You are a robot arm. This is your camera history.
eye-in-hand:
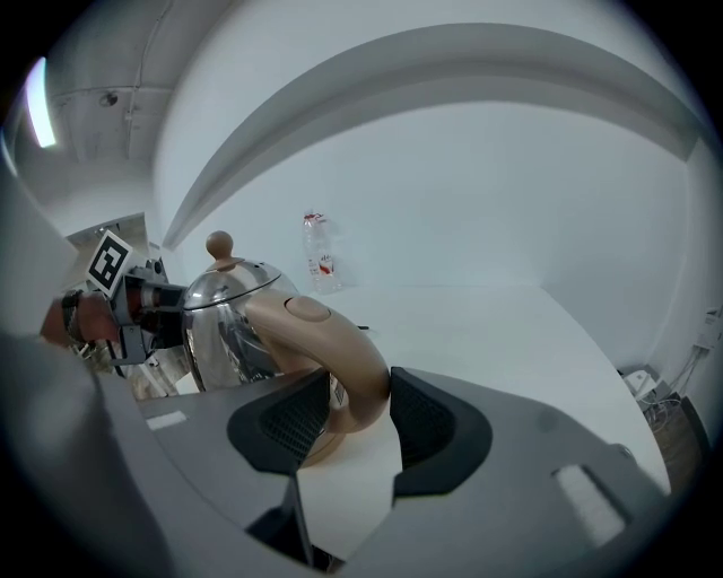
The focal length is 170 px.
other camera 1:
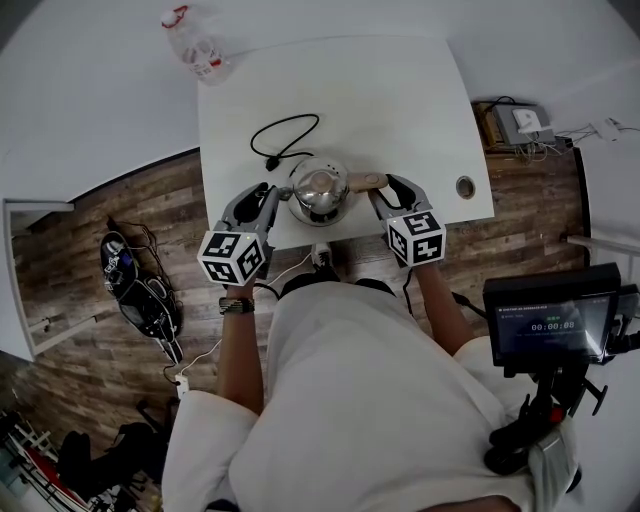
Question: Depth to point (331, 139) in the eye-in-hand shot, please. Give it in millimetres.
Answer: 469mm

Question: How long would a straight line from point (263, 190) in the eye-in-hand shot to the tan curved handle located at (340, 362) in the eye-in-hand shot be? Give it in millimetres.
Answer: 884mm

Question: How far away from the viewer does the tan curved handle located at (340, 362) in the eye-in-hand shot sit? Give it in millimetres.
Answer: 83mm

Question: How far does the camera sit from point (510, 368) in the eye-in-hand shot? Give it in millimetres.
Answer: 206mm

